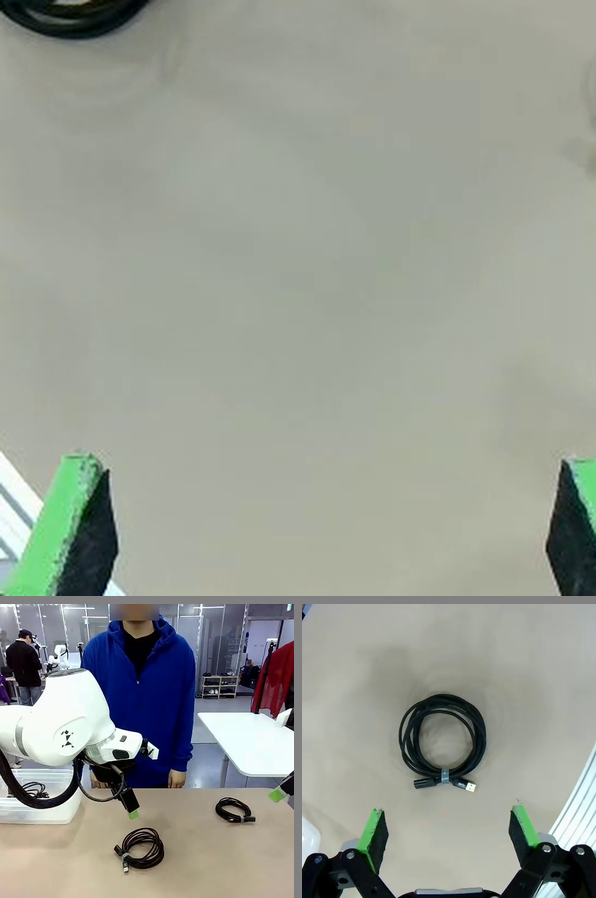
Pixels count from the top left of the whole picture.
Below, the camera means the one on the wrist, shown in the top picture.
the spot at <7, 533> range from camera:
557 mm.
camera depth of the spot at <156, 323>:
420 mm.
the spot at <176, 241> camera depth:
423 mm.
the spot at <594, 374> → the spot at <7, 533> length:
433 mm.
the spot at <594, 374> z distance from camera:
407 mm.
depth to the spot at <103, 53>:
436 mm.
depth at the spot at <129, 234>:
425 mm.
